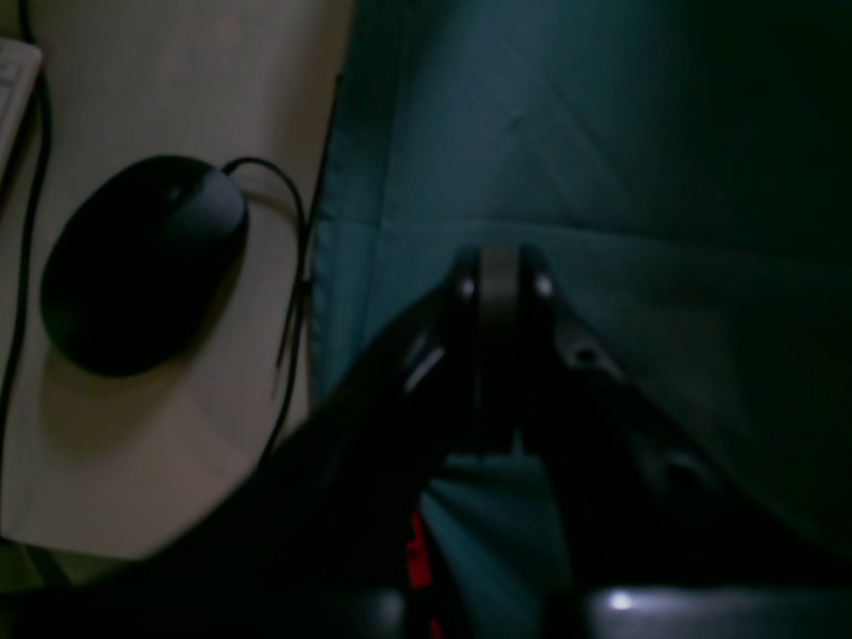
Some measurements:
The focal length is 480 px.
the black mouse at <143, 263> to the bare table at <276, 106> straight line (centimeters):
10
